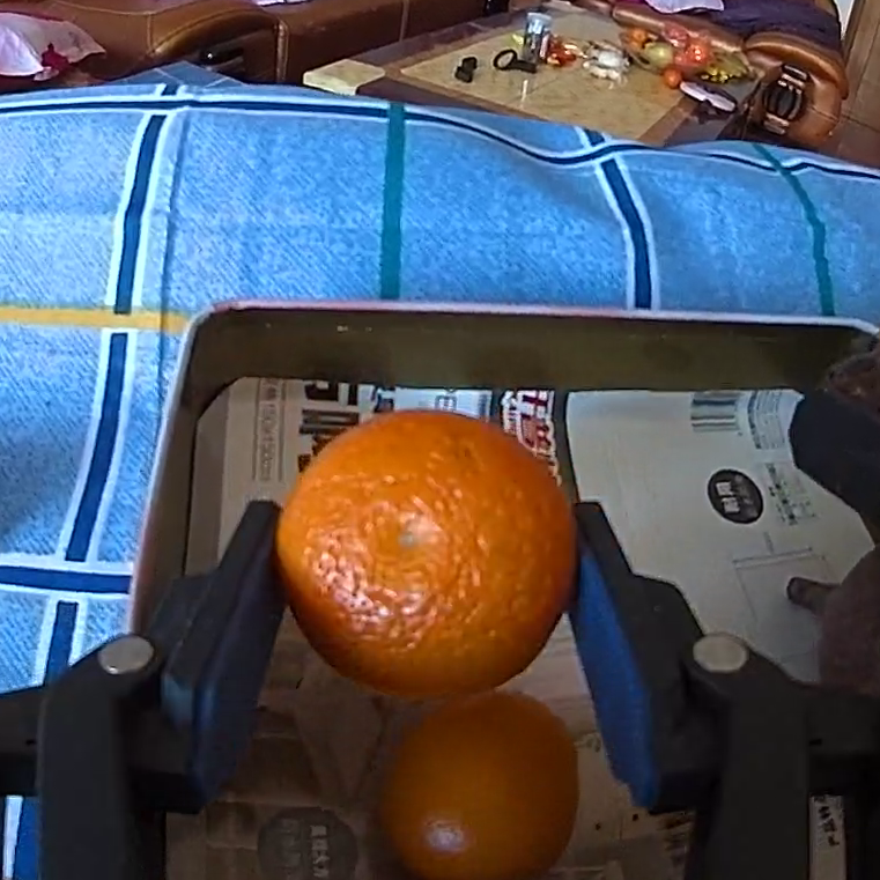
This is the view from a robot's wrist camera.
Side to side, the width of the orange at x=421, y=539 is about 4.3cm.
